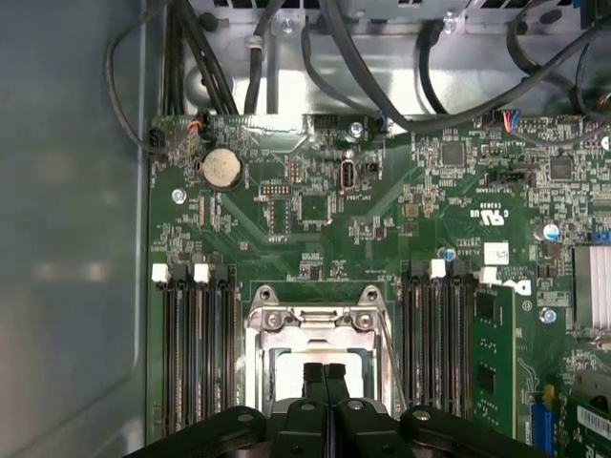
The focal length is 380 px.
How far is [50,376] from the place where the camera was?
128 millimetres

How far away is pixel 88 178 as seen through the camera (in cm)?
15.1

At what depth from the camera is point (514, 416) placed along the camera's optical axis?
0.162m

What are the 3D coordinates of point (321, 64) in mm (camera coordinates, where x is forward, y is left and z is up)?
(218, -10, 98)

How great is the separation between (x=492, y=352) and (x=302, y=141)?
140 mm

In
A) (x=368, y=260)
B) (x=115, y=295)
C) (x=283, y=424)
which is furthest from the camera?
(x=368, y=260)

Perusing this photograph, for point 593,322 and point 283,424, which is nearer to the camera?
point 283,424

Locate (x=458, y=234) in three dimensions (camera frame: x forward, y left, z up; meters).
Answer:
(0.200, -0.082, -0.001)

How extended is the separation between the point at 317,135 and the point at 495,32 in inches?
4.93

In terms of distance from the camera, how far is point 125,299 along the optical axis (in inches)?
7.17

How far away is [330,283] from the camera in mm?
199

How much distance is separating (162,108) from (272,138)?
6.8cm

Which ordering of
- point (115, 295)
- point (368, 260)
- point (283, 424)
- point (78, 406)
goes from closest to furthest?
point (283, 424) → point (78, 406) → point (115, 295) → point (368, 260)

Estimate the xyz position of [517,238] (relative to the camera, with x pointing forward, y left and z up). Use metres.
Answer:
(0.199, -0.114, -0.003)

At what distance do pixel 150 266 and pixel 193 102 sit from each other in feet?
0.320

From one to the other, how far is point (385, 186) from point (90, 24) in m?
0.151

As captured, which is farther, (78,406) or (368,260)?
(368,260)

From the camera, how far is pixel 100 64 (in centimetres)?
15.9

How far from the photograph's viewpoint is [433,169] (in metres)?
0.202

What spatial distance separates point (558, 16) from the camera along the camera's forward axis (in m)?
0.215

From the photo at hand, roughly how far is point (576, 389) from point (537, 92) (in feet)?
0.522

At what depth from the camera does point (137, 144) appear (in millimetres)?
177

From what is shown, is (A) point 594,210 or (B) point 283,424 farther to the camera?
(A) point 594,210
